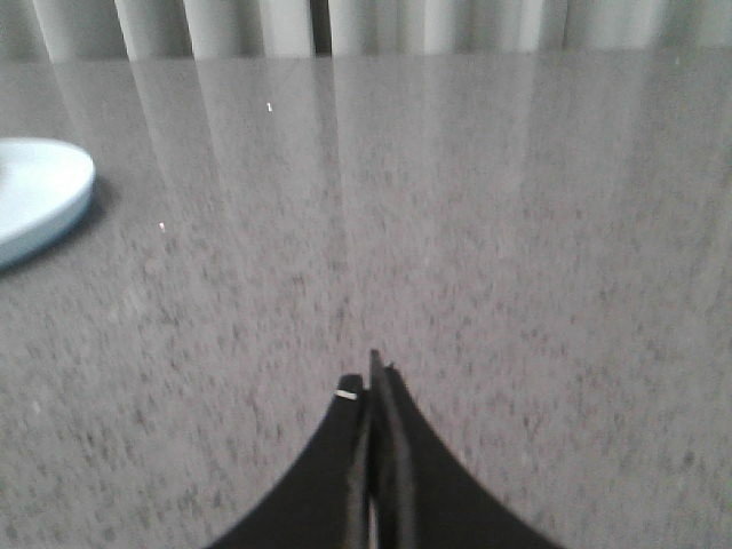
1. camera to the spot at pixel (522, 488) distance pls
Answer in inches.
Around 7.0 in.
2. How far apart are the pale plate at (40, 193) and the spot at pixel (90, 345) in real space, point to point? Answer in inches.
It's about 7.0 in.
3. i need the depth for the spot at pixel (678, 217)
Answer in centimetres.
Depth: 31.6 cm.
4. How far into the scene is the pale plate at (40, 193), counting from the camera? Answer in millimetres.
371 mm.
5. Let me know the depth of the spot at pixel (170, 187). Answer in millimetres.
The spot at pixel (170, 187) sits about 379 mm away.
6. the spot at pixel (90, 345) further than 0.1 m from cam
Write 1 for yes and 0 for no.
1
